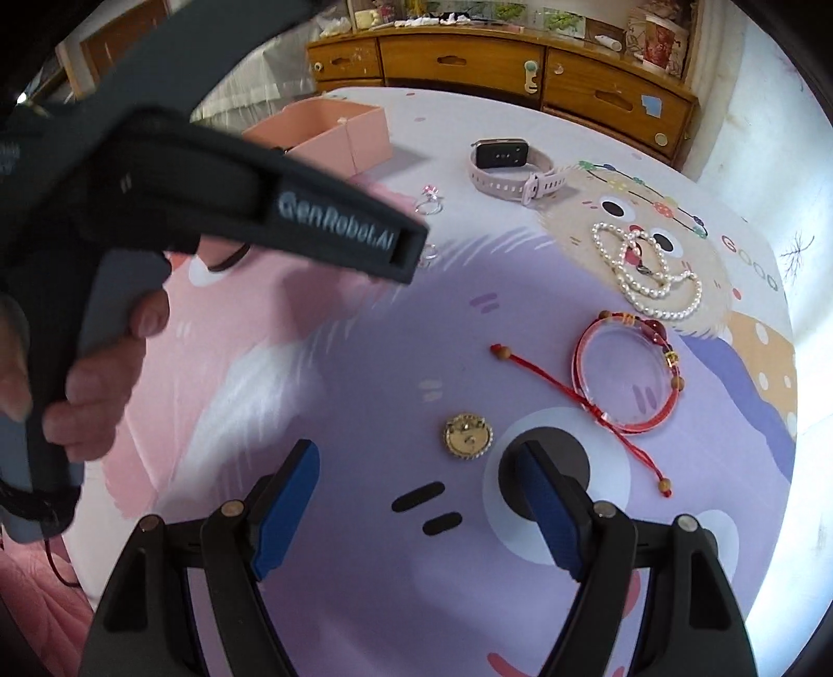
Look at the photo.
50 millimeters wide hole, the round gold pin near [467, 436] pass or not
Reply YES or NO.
YES
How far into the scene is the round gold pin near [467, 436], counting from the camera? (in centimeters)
roughly 12.3 centimeters
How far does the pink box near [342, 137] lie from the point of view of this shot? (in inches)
roughly 7.3 inches
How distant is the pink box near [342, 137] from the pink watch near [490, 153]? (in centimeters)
roughly 10.9 centimeters
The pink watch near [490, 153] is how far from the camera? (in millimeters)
roughly 197 millimeters
